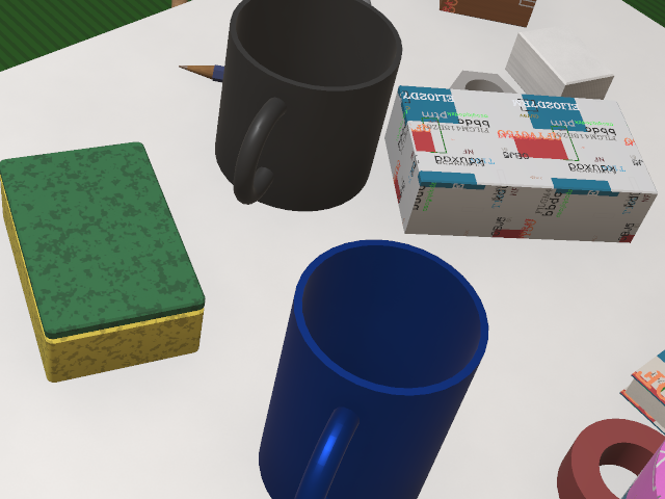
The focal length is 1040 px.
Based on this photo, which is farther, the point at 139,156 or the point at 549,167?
the point at 549,167

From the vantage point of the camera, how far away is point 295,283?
52.0 centimetres

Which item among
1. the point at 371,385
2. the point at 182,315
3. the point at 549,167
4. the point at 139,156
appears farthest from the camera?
the point at 549,167

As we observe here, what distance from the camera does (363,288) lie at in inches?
16.51

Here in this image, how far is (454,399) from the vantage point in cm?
37.4

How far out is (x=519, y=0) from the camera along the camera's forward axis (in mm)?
697

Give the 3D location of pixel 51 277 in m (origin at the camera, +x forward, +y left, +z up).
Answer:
(0.447, 0.121, -0.012)

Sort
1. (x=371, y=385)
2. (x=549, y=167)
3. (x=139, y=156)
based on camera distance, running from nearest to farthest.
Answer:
1. (x=371, y=385)
2. (x=139, y=156)
3. (x=549, y=167)

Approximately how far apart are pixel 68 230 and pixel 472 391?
0.201 meters

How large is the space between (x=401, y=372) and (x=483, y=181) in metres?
0.132

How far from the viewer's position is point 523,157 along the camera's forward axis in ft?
1.816

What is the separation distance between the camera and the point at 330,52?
0.579 meters

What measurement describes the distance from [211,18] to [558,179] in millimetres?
249

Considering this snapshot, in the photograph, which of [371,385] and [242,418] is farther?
[242,418]

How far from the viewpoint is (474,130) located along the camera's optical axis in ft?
1.844

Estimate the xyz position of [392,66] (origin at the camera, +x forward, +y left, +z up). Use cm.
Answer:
(51.7, -3.0, 9.1)

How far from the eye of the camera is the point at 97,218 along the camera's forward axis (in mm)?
474

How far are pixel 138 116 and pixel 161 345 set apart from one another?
17.0 cm

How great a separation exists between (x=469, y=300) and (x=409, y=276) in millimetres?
29

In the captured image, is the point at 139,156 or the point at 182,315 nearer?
the point at 182,315

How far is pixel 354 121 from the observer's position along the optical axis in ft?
1.696

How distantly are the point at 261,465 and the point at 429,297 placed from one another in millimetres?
104

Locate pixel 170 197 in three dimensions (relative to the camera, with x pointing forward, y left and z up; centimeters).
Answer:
(54.5, 8.5, 2.7)
